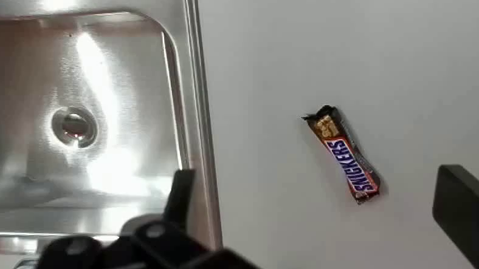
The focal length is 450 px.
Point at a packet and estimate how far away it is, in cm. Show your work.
Pixel: (341, 153)
Edges: (318, 110), (374, 197)
Size in the image = sqrt((374 - 318)^2 + (197 - 110)^2) = 103 px
True size: about 12.5 cm
Depth = focal length * true size / size in the image = 450 * 12.5 / 103 = 54.6 cm
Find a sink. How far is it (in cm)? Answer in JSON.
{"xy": [190, 78], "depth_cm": 49.3}
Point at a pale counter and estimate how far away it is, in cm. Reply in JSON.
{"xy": [447, 41], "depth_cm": 44.8}
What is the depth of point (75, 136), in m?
0.654
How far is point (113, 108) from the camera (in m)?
0.622
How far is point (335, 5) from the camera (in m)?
0.450
